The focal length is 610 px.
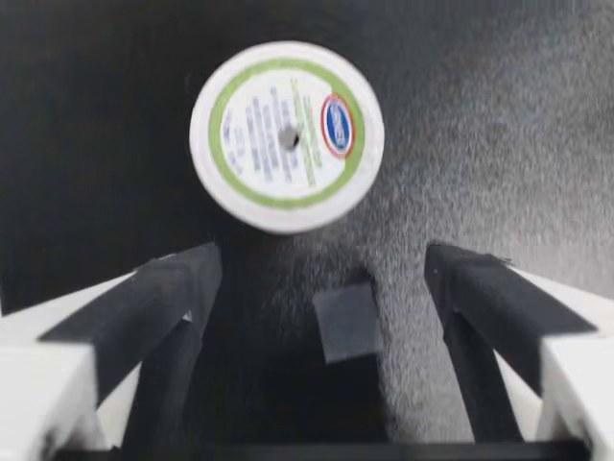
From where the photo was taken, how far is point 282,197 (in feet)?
0.483

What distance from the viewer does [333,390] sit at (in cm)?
17.3

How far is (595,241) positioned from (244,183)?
10.9 centimetres

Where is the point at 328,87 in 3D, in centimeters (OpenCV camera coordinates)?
(0.1, -3.5, 15.3)

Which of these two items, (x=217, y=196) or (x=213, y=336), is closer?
(x=217, y=196)

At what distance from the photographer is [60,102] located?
0.182m

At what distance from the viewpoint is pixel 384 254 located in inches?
7.10

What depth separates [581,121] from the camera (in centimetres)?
19.0

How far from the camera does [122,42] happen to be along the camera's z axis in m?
0.186

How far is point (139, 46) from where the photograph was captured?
0.610 ft

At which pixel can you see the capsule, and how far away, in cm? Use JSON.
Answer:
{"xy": [288, 135], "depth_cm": 15.0}

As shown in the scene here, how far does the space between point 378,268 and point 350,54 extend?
0.220ft

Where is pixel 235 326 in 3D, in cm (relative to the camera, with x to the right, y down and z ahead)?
(-2.6, 2.8, 17.4)

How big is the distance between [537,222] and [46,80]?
154 millimetres

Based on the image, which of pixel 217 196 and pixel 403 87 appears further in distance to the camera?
pixel 403 87

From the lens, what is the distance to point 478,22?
0.194m

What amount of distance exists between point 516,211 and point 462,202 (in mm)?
17

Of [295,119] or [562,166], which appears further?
[562,166]
